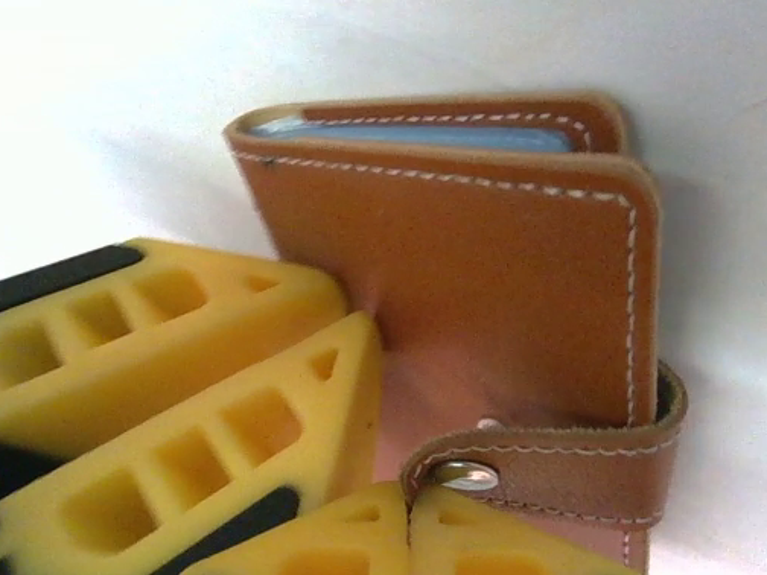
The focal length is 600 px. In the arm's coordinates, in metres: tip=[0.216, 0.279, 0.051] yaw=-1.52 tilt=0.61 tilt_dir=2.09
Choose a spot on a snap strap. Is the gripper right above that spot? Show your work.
Snap strap: pixel (574, 466)
Going straight down, the gripper lands at: (478, 415)
Gap right in the image ≈ 0.020 m
Gap up in the image ≈ 0.014 m (as if seen from straight overhead; perspective puts the point's pixel below the landing spot)
Image right, in the arm's axes = (cos(yaw), sin(yaw)) = (cos(-1.52), sin(-1.52)) = (0.051, -0.999)
Image up, in the arm's axes = (-sin(yaw), cos(yaw)) = (0.999, 0.051)
Move = gap right × image right + gap up × image up = 0.020 × (0.051, -0.999) + 0.014 × (0.999, 0.051) = (0.015, -0.019) m
New position = tip + move = (0.216, 0.279) + (0.015, -0.019) = (0.231, 0.260) m
Length of the move = √(0.015² + (-0.019)²) = 0.024 m
Lined up (within 0.02 m)? 0.024 ≥ 0.02, so no
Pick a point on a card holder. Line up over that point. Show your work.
Card holder: pixel (506, 276)
Going straight down, the gripper lands at: (478, 415)
Gap right in the image ≈ 0.002 m
Gap up in the image ≈ 0.036 m
Image right, in the arm's axes = (cos(yaw), sin(yaw)) = (cos(-1.52), sin(-1.52)) = (0.051, -0.999)
Image up, in the arm's axes = (-sin(yaw), cos(yaw)) = (0.999, 0.051)
Move = gap right × image right + gap up × image up = 0.002 × (0.051, -0.999) + 0.036 × (0.999, 0.051) = (0.036, 0.000) m
New position = tip + move = (0.216, 0.279) + (0.036, 0.000) = (0.252, 0.279) m
Length of the move = √(0.036² + 0.000²) = 0.036 m
Lined up already (within 0.02 m)? 0.036 ≥ 0.02, so no
